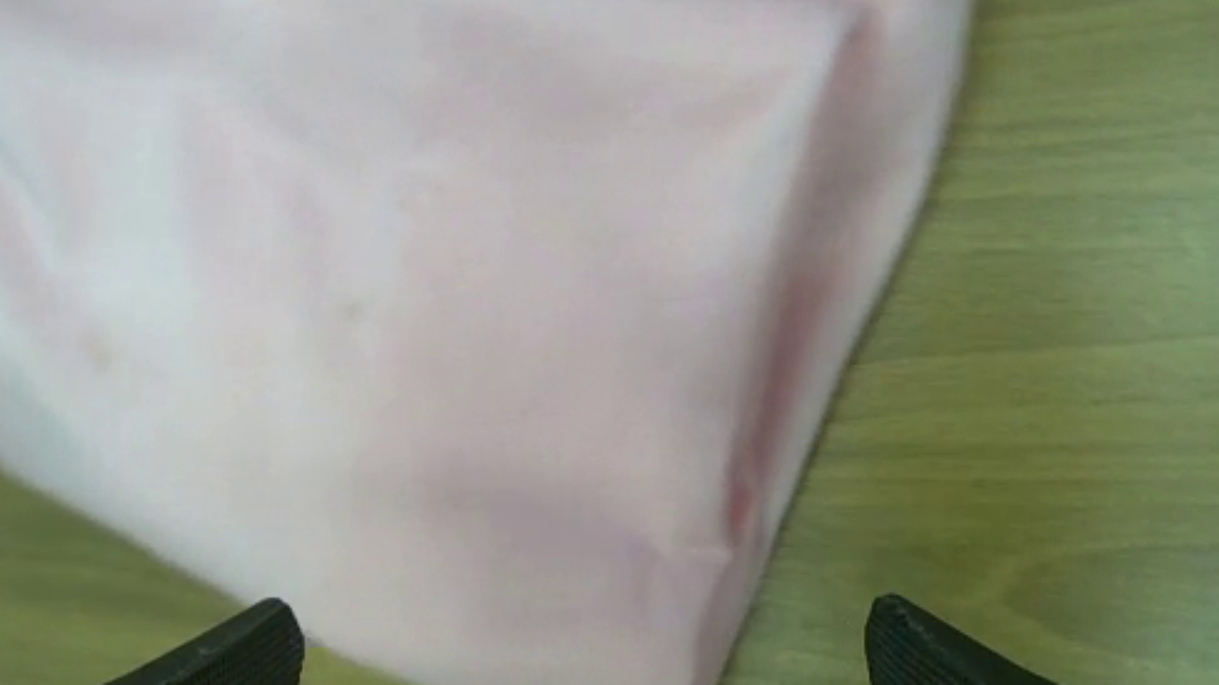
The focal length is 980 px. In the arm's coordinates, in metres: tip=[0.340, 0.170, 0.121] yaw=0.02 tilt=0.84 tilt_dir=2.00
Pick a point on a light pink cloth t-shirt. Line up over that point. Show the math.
Light pink cloth t-shirt: at (423, 256)
Spot straight below the gripper: (744, 532)
Error right in the picture: about -0.076 m
Error up in the picture: about 0.067 m
Picture right, in the arm's axes = (cos(yaw), sin(yaw)) = (cos(0.02), sin(0.02)) = (1.000, 0.020)
Picture up, in the arm's axes = (-sin(yaw), cos(yaw)) = (-0.020, 1.000)
Move = error right * picture right + error up * picture up = -0.076 * (1.000, 0.020) + 0.067 * (-0.020, 1.000) = (-0.077, 0.065) m
Target = tip + move = (0.340, 0.170) + (-0.077, 0.065) = (0.263, 0.235) m
Length of the move = sqrt((-0.077)^2 + 0.065^2) = 0.101 m
Lined up before moving (within 0.02 m)? 0.101 >= 0.02, so no
